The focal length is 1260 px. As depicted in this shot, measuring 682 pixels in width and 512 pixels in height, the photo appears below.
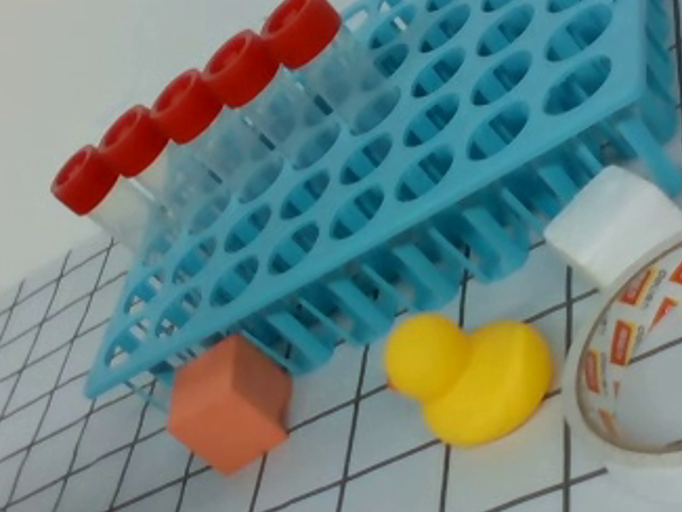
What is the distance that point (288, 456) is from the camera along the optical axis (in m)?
0.44

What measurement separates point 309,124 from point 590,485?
0.651 feet

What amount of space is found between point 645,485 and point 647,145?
116 mm

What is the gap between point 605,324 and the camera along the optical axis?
0.36 m

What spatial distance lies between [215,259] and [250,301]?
1.75 inches

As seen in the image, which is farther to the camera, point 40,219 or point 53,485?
point 40,219

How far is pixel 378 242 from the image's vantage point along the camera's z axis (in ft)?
1.34

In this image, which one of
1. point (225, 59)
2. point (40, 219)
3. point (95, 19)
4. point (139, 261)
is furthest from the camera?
point (40, 219)

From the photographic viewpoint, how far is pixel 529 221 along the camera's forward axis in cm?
41.6

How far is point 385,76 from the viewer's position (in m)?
0.48

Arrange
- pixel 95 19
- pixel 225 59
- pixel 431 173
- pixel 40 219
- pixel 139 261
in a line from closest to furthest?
pixel 431 173, pixel 225 59, pixel 139 261, pixel 95 19, pixel 40 219

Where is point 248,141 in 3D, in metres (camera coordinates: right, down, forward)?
(-0.036, -0.045, 0.496)

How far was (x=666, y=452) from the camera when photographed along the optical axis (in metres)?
0.32

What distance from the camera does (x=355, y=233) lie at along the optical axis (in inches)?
16.69

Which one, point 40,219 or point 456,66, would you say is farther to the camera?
point 40,219

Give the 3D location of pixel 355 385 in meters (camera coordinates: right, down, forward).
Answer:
(0.005, 0.046, 0.446)

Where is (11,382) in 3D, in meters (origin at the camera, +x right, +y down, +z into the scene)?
(-0.174, 0.067, 0.669)

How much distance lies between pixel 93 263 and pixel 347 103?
279 millimetres

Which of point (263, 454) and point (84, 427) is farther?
point (84, 427)

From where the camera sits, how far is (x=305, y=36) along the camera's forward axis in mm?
452

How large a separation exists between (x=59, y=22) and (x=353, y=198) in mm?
287

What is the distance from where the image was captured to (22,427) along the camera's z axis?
62.2cm
